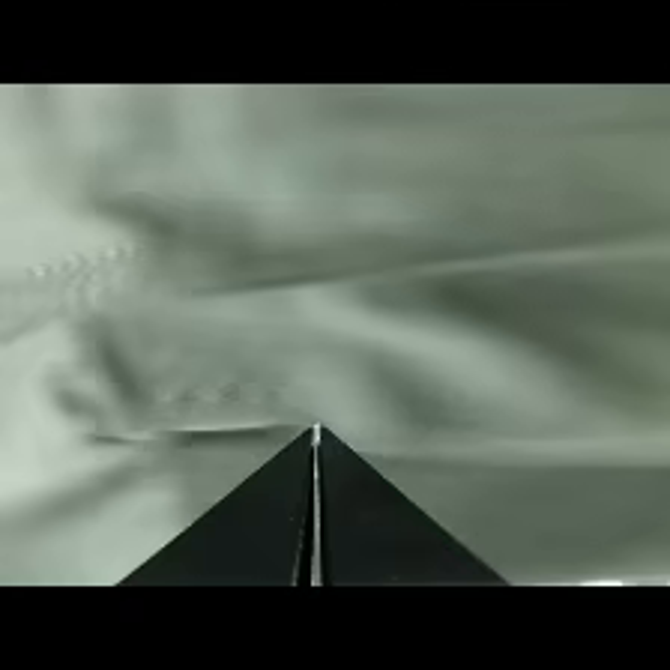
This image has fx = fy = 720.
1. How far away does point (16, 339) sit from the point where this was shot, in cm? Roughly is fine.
around 22 cm
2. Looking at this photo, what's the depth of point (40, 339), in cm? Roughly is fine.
around 23 cm
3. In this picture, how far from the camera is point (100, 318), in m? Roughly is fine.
around 0.24 m
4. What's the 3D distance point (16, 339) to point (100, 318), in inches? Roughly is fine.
around 1 in
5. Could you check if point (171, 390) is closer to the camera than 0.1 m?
no
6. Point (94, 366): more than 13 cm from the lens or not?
yes
